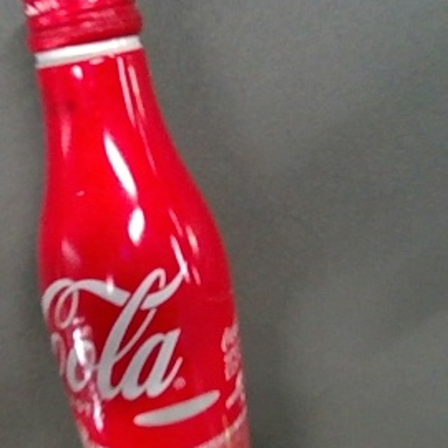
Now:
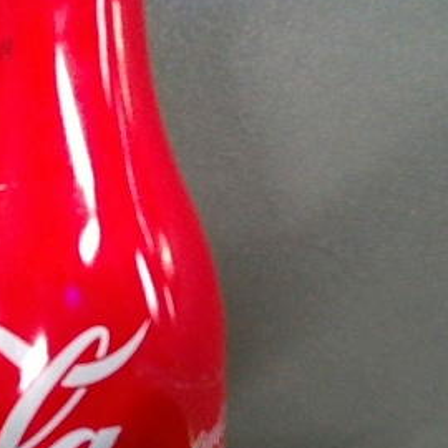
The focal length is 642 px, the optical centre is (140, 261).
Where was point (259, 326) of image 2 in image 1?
[243, 256]
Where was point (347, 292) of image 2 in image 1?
[306, 229]
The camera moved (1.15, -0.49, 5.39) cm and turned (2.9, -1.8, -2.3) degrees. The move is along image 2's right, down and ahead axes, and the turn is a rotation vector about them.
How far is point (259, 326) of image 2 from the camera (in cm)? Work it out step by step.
Match in image 1: (243, 256)
Lens distortion: small
With the camera's turn undone = (243, 256) rotated by (-2.9, 1.8, 2.3) degrees = (263, 293)
Parallax in y = 293 - 326 = -33 px
Pixels from centre = 293 - 261 = 32 px
Depth = (focal length * move down - pixels from centre * move ahead) / parallax = (642 * (-0.49) - 32 * 5.39) / (-33) = (-314.58 - 172.48) / (-33) = -487.06 / (-33) = 14.8 cm
